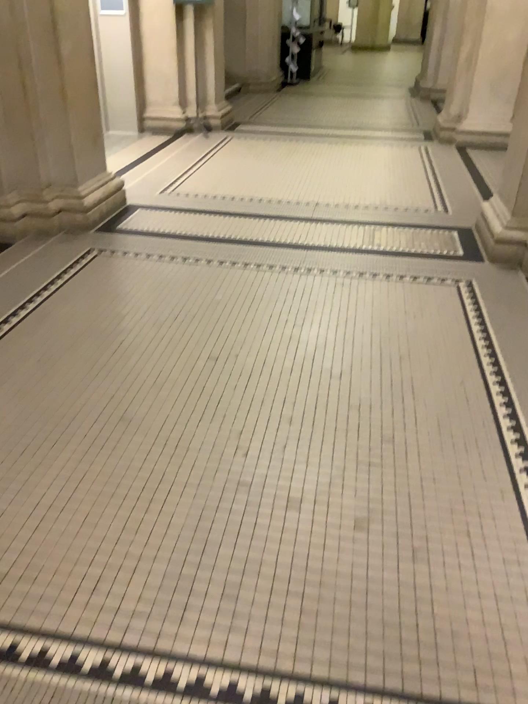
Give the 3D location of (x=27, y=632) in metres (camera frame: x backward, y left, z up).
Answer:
(-1.51, 0.61, -0.74)

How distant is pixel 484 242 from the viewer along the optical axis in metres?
4.00

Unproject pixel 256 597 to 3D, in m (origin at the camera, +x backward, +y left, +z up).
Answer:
(-1.61, 0.02, -0.69)

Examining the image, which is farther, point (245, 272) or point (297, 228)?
point (297, 228)

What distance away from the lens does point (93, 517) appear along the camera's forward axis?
1844 mm

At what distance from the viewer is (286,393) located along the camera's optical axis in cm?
246

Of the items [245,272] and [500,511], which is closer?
[500,511]

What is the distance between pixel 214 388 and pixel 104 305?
1.01 m

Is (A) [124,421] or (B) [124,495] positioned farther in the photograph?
(A) [124,421]

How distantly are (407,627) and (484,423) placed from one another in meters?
1.03

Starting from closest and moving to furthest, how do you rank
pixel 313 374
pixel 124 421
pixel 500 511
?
1. pixel 500 511
2. pixel 124 421
3. pixel 313 374

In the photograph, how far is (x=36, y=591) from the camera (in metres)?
1.61

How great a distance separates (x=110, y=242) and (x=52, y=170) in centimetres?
64

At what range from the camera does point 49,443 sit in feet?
7.05

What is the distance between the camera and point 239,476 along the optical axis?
2.02 metres

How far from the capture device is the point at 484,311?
3199 millimetres

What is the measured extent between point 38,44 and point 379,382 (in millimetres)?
3045

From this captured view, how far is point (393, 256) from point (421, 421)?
183cm

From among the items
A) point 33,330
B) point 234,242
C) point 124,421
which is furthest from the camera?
point 234,242

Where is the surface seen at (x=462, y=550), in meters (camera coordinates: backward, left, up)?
(-1.76, -0.60, -0.62)

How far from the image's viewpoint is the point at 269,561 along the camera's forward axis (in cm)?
171

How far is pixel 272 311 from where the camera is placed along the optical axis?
314cm

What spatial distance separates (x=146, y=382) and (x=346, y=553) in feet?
3.83
